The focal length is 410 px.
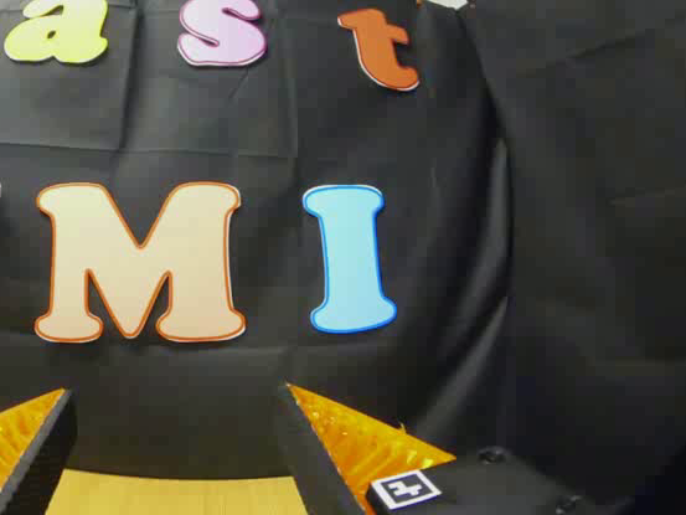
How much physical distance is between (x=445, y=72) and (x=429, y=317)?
722 millimetres

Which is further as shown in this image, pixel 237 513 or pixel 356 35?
pixel 356 35

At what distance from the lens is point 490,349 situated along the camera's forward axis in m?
0.856

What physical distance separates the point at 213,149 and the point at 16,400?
2.187ft

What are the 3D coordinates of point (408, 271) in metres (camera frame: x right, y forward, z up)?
(0.134, 0.794, -0.032)

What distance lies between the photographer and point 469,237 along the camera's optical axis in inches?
34.43

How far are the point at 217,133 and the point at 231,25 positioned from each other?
343mm

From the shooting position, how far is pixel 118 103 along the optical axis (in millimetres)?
610

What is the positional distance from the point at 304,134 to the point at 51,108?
1.667ft

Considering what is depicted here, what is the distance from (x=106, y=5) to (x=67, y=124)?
36.7 cm

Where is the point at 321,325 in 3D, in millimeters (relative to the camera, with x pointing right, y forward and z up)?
(-32, 711, -137)

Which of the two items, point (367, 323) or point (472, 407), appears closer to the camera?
point (367, 323)

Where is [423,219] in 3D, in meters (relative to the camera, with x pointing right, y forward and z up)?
(0.174, 0.830, 0.085)

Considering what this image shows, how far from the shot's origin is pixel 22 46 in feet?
1.612

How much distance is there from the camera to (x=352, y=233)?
2.489 feet

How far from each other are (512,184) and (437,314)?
0.410 m

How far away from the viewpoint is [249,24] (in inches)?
30.48

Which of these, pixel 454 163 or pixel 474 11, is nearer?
pixel 454 163

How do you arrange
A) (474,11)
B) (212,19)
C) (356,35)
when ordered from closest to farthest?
(212,19)
(356,35)
(474,11)

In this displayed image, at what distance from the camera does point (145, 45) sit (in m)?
0.659

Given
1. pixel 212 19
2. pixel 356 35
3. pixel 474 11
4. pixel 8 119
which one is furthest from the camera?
pixel 474 11

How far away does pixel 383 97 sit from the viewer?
2.873 feet

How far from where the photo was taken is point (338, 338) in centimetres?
72.3
